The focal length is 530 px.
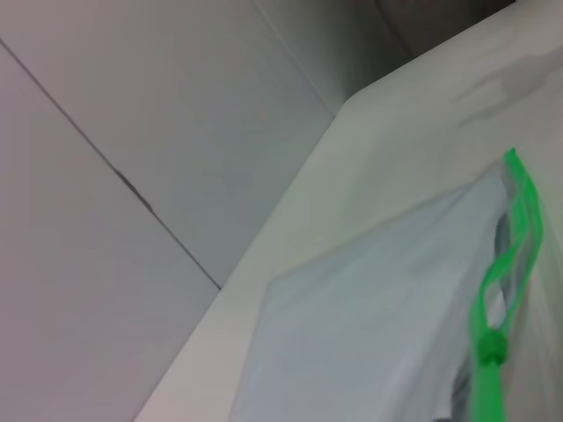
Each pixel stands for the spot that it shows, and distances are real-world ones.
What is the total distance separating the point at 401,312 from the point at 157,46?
1.409 ft

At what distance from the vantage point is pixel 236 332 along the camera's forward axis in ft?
1.566

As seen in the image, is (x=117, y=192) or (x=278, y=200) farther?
(x=278, y=200)

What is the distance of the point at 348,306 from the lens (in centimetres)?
38.8

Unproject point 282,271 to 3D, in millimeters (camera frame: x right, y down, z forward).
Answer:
(7, 56, 515)

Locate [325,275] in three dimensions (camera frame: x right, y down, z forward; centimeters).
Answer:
(4.2, 5.2, 45.0)

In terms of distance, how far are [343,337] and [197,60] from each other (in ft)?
1.392

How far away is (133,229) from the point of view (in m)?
0.527

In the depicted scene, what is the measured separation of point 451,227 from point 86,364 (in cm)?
32.0

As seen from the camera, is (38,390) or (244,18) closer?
(38,390)

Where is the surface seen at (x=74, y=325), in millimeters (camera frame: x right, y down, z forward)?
(-172, 96, 462)

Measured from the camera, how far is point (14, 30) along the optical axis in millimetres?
492

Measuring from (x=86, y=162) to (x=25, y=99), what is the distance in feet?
0.244

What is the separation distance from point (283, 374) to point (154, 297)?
0.639ft

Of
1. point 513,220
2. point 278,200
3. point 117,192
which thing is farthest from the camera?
point 278,200

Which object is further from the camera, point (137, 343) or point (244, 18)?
point (244, 18)

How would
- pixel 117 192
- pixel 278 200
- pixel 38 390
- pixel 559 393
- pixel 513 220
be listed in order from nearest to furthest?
pixel 559 393 → pixel 513 220 → pixel 38 390 → pixel 117 192 → pixel 278 200

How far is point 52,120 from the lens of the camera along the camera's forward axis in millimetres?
495

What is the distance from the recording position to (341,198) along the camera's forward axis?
0.567 metres

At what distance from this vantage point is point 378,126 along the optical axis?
0.685 metres

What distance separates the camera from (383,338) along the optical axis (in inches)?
13.10

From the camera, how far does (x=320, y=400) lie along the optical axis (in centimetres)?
32.8

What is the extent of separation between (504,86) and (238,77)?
12.90 inches
